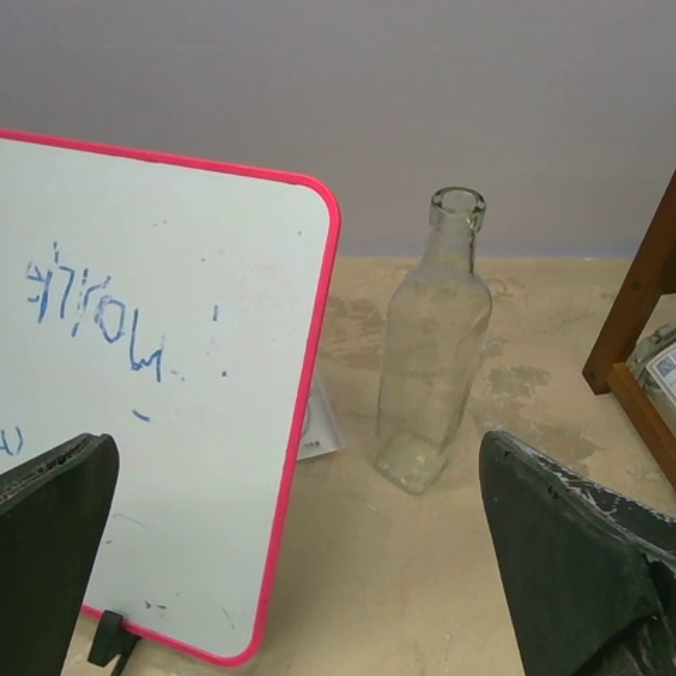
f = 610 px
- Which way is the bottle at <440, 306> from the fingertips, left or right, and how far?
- Close to 7.6 centimetres to the right.
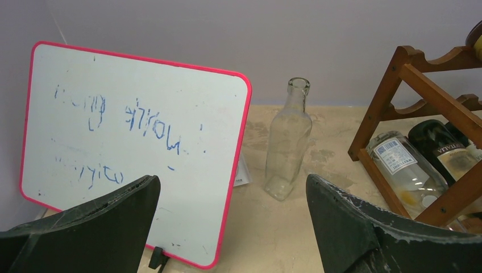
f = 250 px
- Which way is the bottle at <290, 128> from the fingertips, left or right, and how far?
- Close to 7.7 centimetres to the right.
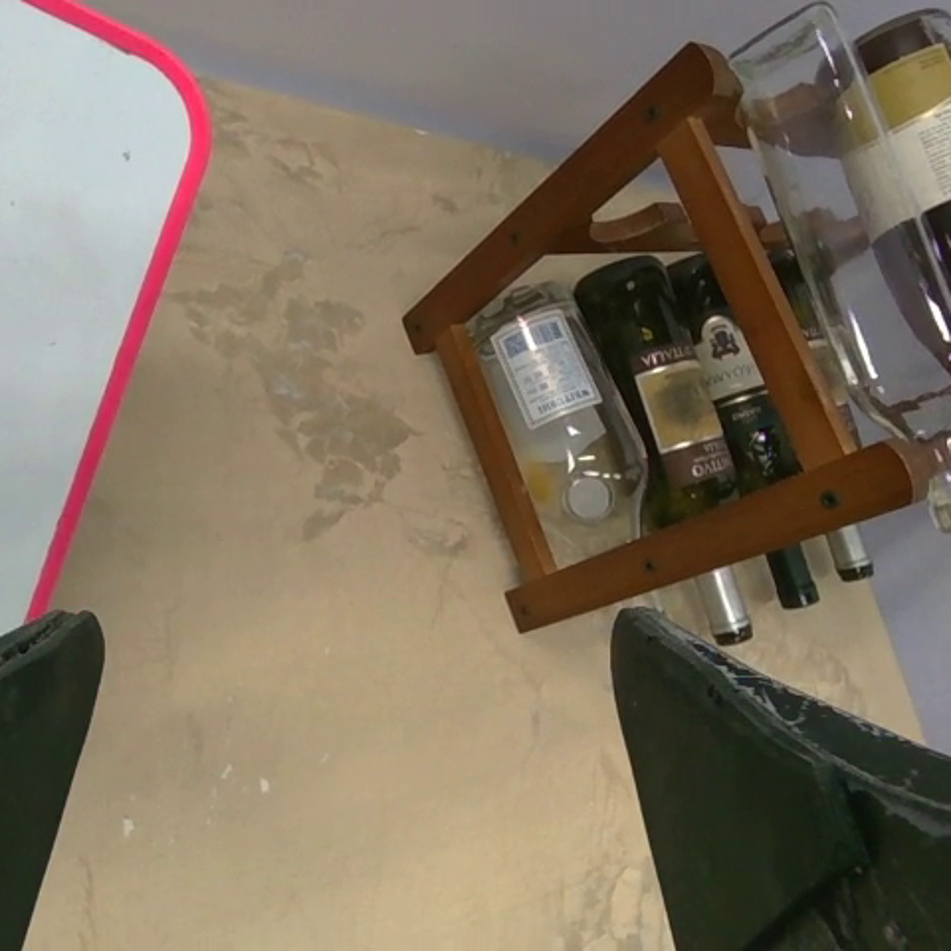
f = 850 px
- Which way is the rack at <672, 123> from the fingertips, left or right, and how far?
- Close to 14.2 centimetres to the right.
